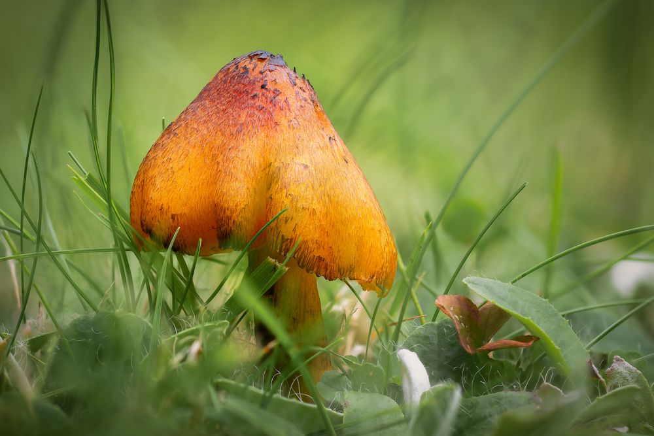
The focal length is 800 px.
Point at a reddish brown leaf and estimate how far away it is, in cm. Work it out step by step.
Pixel: (479, 324)
Edge pixels: (435, 301), (526, 346)
Size in the image = √((526 − 435)² + (346 − 301)²) = 102 px
Real size ≈ 1.6 cm
Distance from the camera = focal length × real size ÷ size in the image = 800 × 1.6 ÷ 102 = 12.5 cm
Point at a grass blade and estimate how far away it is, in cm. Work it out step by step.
Pixel: (24, 187)
Edge pixels: (22, 297), (42, 85)
Size in the image = √((42 − 22)² + (297 − 85)²) = 213 px
Real size ≈ 3.3 cm
Distance from the camera = focal length × real size ÷ size in the image = 800 × 3.3 ÷ 213 = 12.4 cm
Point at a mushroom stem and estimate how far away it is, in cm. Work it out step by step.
Pixel: (295, 311)
Edge pixels: (264, 248), (320, 376)
Size in the image = √((320 − 264)² + (376 − 248)²) = 140 px
Real size ≈ 2.3 cm
Distance from the camera = focal length × real size ÷ size in the image = 800 × 2.3 ÷ 140 = 13.1 cm
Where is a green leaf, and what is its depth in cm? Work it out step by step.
Pixel: (536, 321)
Edge pixels: (467, 277), (585, 362)
Size in the image = √((585 − 467)² + (362 − 277)²) = 145 px
Real size ≈ 2.2 cm
Distance from the camera = focal length × real size ÷ size in the image = 800 × 2.2 ÷ 145 = 12.1 cm
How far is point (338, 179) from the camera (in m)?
0.121
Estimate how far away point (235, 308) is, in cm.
12.2
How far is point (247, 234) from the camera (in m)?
0.118
